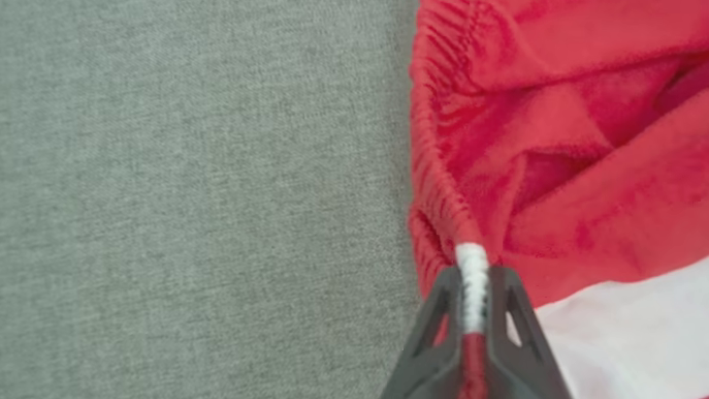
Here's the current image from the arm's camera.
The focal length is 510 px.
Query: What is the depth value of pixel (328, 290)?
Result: 13.4 cm.
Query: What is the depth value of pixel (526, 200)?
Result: 12.5 cm.
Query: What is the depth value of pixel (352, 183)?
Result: 14.1 cm.
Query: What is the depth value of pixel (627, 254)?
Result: 11.7 cm.
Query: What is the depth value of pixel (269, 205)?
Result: 14.3 cm.
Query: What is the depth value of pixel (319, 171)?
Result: 14.4 cm.
